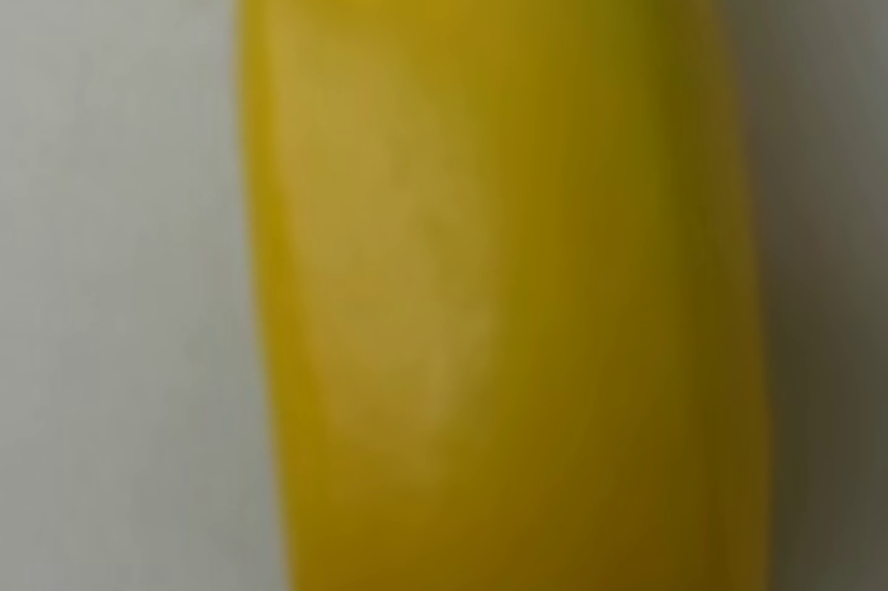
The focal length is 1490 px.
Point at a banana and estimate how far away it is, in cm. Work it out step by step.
Location: (505, 342)
Endpoints: (271, 384), (762, 342)
Apparent span = √((762 - 271)² + (384 - 342)²) = 493 px
Real span ≈ 3.1 cm
Depth = focal length × real span / apparent span = 1490 × 3.1 / 493 = 9.4 cm
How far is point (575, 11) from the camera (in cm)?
8.5
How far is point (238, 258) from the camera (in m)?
0.123
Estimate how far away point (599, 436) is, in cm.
8.8
